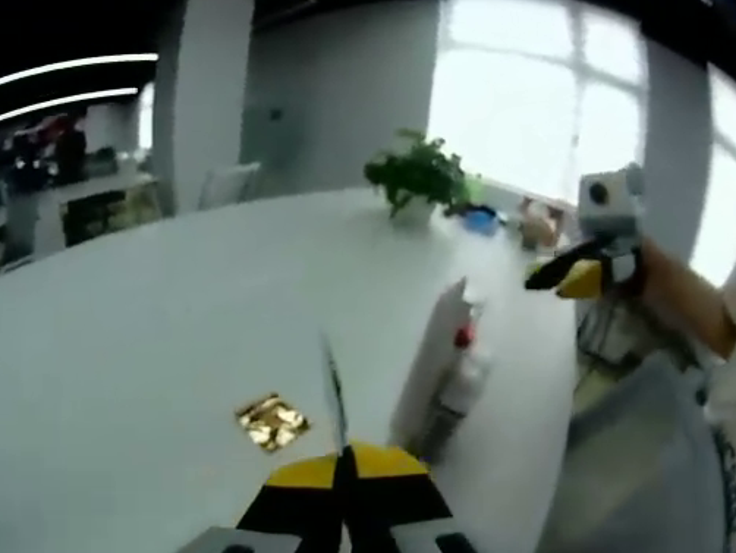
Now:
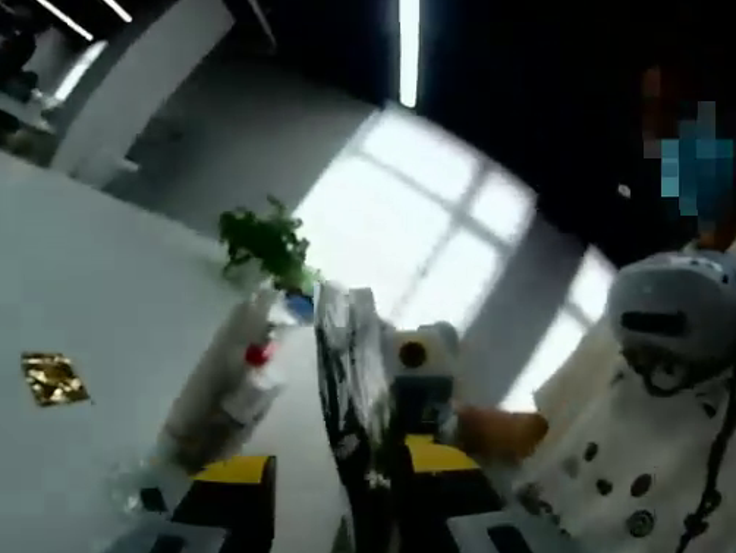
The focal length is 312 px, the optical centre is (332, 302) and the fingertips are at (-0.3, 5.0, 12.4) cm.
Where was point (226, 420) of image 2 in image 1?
[446, 413]
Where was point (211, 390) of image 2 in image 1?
[428, 391]
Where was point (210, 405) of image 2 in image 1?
[430, 401]
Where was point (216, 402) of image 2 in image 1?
[435, 397]
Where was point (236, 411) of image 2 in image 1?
[454, 402]
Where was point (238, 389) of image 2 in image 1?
[453, 379]
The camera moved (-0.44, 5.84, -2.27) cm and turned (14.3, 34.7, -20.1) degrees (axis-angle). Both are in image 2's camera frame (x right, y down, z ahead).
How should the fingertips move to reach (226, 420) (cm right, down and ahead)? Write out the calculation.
In image 1: (446, 413)
Lens distortion: significant, but it mostly cancels in the depth
With the camera's turn undone = (446, 413) rotated by (-14.3, -34.7, 20.1) degrees = (187, 516)
Shift in y = 516 - 420 = 96 px
Pixels from centre = 516 - 302 = 214 px
Depth = (focal length · move down - pixels from centre · move ahead) / shift = (312 · 5.84 - 214 · (-2.27)) / 96 = (1822.08 - (-485.78)) / 96 = 2307.86 / 96 = 24.0 cm
Right of the camera ≈ -9.0 cm
Down from the camera ≈ 10.0 cm
Offset = (right, down, depth) - fingertips = (-9.0, 10.0, 24.0) - (-0.3, 5.0, 12.4) = (-8.7, 5.0, 11.6) cm
Between the fingers? no
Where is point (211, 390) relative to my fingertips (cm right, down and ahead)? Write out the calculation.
In image 1: (428, 391)
Lens distortion: small
With the camera's turn undone = (428, 391) rotated by (-14.3, -34.7, 20.1) degrees = (176, 486)
Shift in y = 486 - 390 = 96 px
Pixels from centre = 486 - 302 = 184 px
Depth = (focal length · move down - pixels from centre · move ahead) / shift = (312 · 5.84 - 184 · (-2.27)) / 96 = (1822.08 - (-417.68)) / 96 = 2239.76 / 96 = 23.3 cm
Right of the camera ≈ -9.8 cm
Down from the camera ≈ 7.2 cm
Offset = (right, down, depth) - fingertips = (-9.8, 7.2, 23.3) - (-0.3, 5.0, 12.4) = (-9.5, 2.2, 10.9) cm
Between the fingers? no
